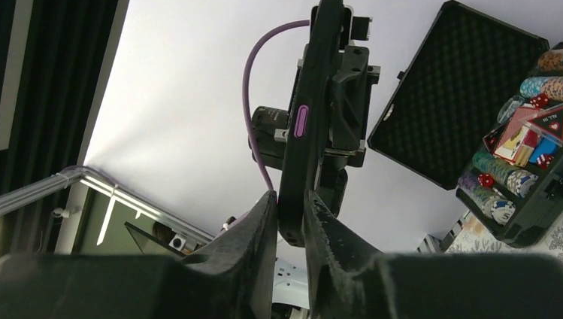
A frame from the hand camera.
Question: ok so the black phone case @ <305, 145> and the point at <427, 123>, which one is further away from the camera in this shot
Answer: The point at <427, 123>

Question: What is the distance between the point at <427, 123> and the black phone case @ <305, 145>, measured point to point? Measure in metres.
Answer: 0.592 metres

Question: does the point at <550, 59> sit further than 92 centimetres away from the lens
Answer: Nope

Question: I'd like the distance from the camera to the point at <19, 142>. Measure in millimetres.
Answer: 2169 millimetres

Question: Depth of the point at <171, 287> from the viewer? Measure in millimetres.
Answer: 36 millimetres

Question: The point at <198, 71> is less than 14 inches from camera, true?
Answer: Nope

